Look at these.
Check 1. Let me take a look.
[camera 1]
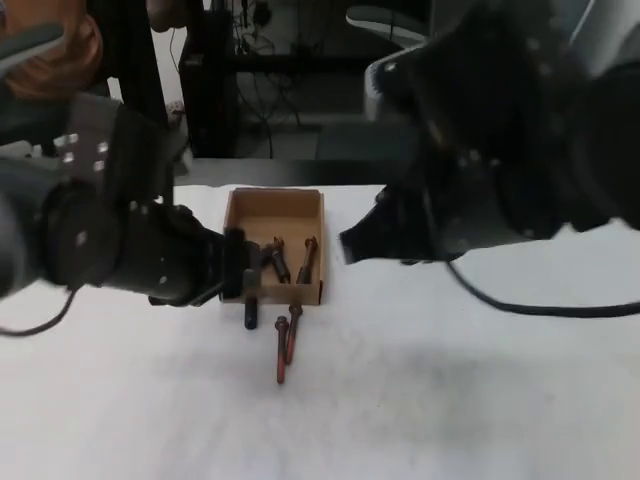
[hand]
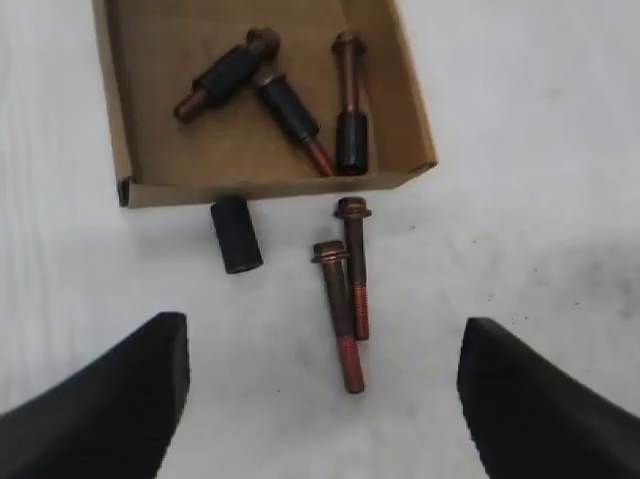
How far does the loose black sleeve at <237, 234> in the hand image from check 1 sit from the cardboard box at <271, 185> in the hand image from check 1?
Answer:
Roughly 1.1 inches in a straight line.
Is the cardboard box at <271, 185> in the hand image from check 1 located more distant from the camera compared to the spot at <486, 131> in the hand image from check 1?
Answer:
no
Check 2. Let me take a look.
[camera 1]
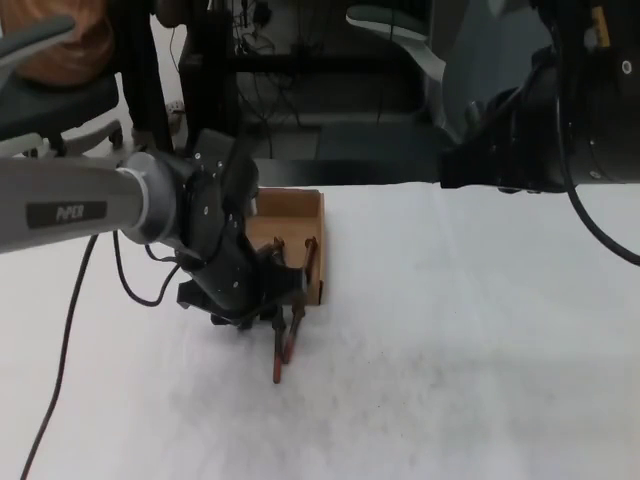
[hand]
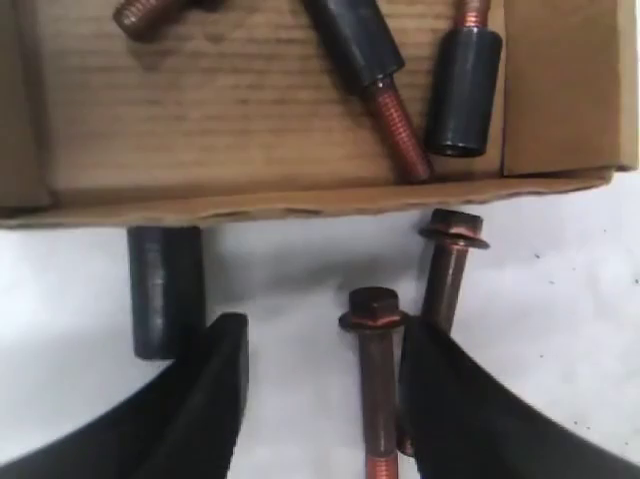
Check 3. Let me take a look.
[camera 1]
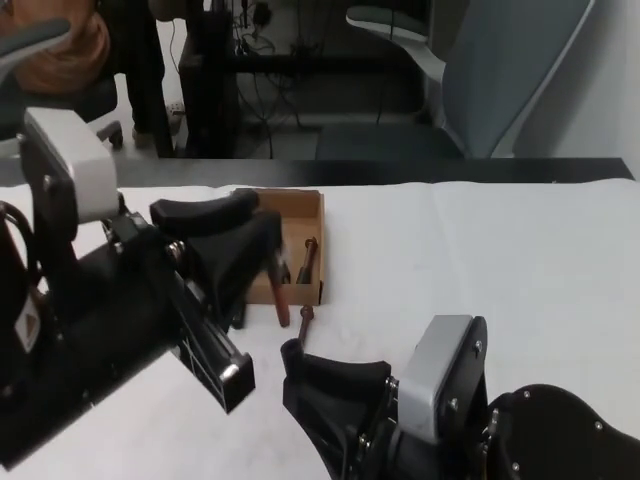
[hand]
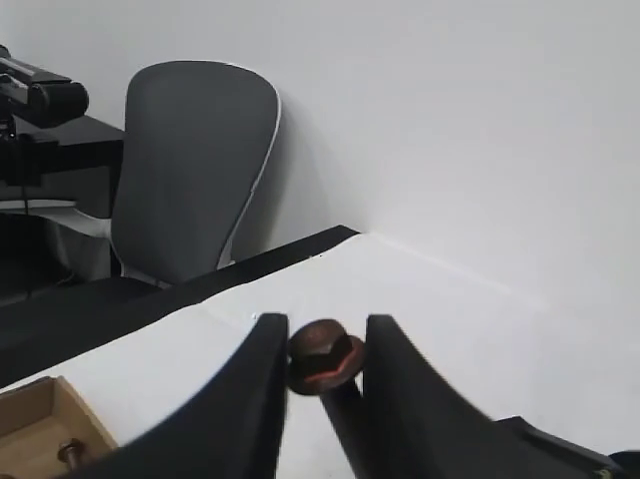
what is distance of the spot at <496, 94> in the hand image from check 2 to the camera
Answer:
Looks like 6.2 inches.
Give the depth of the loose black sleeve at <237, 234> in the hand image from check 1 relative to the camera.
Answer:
Looks like 9.1 inches.
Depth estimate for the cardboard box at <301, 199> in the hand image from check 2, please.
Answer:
It's 4.5 inches away.
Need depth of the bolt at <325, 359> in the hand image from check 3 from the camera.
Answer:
Somewhere near 4.4 inches.
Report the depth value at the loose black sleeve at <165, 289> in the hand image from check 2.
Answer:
4.7 inches.
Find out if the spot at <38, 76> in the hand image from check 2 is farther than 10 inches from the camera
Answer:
no
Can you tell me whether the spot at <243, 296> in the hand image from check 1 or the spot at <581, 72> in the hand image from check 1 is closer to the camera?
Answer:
The closer one is the spot at <243, 296> in the hand image from check 1.
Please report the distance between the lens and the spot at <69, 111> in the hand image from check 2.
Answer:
4.9 inches.
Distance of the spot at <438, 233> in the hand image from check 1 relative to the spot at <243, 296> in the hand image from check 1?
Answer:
Roughly 4.8 inches in a straight line.
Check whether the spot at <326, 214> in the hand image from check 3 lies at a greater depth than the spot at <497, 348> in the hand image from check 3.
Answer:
yes
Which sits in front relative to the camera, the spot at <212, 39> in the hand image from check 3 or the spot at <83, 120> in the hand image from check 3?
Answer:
The spot at <212, 39> in the hand image from check 3, I think.
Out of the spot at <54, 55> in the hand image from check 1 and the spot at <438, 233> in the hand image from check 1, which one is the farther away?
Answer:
The more distant is the spot at <438, 233> in the hand image from check 1.
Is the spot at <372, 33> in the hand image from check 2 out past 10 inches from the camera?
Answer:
no
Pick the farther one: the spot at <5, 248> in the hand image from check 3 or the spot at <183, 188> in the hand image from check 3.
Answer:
The spot at <5, 248> in the hand image from check 3, by depth.
